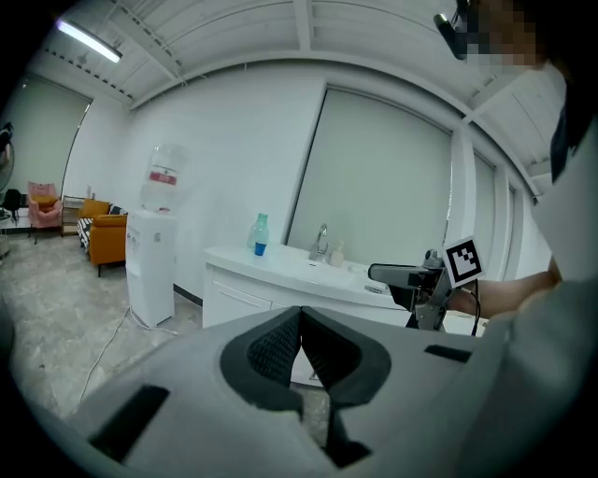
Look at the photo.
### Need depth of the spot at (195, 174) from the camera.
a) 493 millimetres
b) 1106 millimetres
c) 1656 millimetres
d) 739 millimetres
b) 1106 millimetres

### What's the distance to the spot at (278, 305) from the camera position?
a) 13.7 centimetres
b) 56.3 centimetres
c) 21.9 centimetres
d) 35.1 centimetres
b) 56.3 centimetres

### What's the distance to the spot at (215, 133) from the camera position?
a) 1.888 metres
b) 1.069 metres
b) 1.069 metres

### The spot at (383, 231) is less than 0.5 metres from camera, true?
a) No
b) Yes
a) No

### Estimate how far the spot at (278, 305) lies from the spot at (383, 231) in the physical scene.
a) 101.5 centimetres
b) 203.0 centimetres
a) 101.5 centimetres

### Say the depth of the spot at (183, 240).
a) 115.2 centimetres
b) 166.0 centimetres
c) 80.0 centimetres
a) 115.2 centimetres

